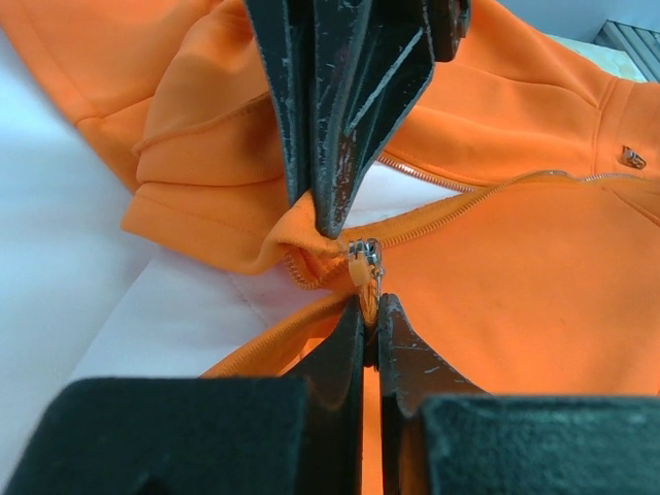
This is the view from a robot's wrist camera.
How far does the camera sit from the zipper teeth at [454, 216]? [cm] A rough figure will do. 29cm
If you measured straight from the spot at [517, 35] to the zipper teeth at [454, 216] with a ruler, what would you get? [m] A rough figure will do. 0.23m
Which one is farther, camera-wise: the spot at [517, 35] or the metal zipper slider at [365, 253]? The spot at [517, 35]
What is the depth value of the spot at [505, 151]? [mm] 329mm
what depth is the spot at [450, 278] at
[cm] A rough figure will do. 27cm
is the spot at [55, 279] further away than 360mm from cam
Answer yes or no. No
